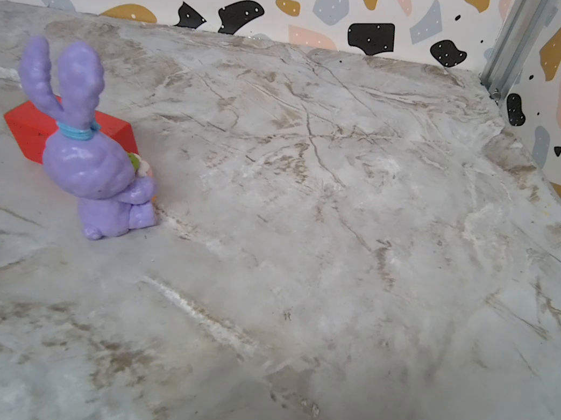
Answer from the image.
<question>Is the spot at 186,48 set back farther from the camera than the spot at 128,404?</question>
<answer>yes</answer>
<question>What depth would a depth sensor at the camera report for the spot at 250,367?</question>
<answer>It's 16.7 cm away.</answer>
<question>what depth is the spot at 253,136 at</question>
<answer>Its depth is about 28.1 cm.</answer>
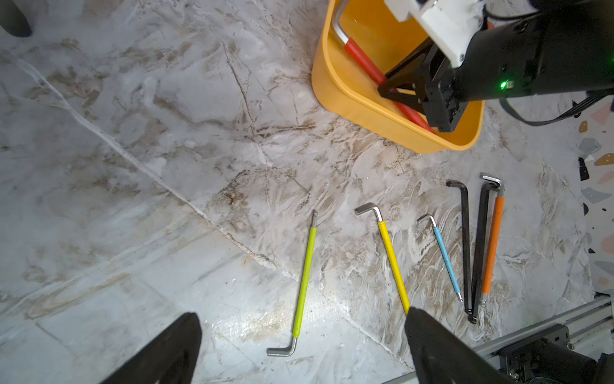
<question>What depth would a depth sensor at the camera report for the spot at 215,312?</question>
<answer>It's 23.1 cm away.</answer>
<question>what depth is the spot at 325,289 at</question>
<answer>Its depth is about 27.4 cm.</answer>
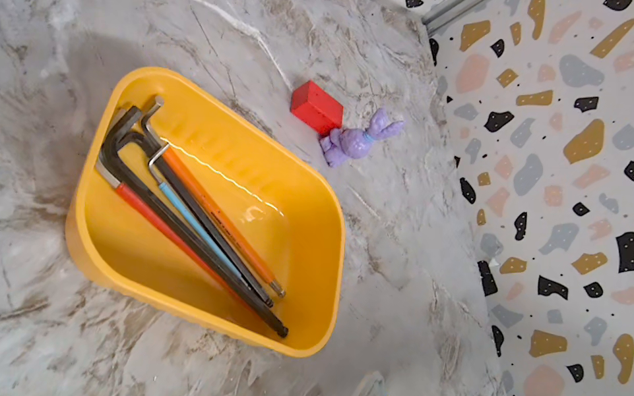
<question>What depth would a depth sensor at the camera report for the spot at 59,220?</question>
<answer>It's 29.7 cm away.</answer>
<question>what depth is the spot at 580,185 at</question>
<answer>Its depth is about 74.7 cm.</answer>
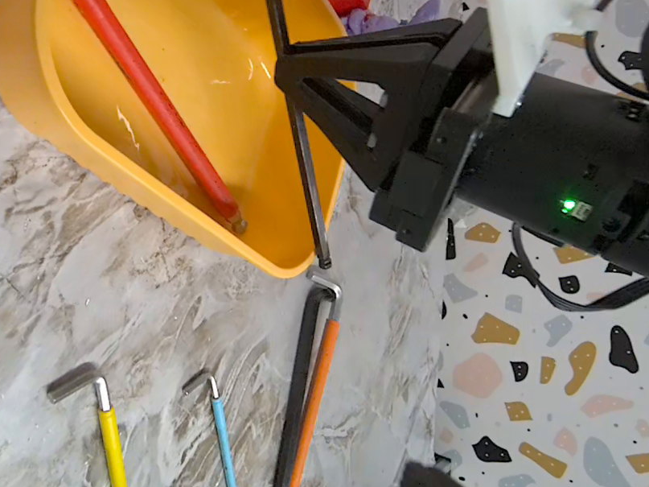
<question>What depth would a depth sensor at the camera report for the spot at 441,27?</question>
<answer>It's 26.7 cm away.</answer>
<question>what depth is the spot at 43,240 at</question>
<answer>Its depth is about 25.2 cm.</answer>
